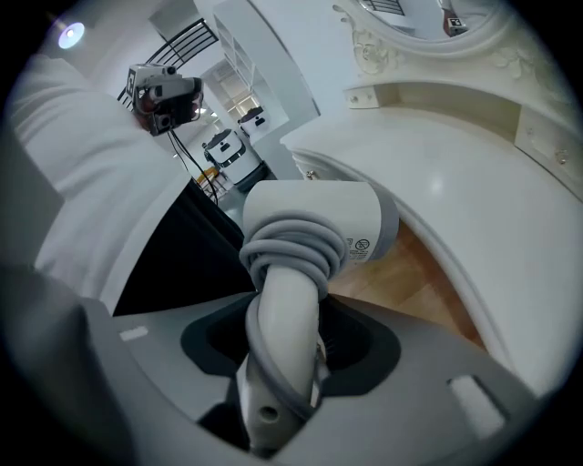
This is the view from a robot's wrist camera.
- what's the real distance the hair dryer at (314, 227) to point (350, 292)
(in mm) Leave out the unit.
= 208
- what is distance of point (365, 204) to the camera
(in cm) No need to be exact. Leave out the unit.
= 10
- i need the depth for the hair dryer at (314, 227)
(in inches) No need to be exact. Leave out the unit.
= 3
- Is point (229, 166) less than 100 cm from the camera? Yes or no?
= No
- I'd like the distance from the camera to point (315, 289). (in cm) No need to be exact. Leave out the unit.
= 8
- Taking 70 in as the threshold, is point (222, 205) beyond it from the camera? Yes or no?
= Yes
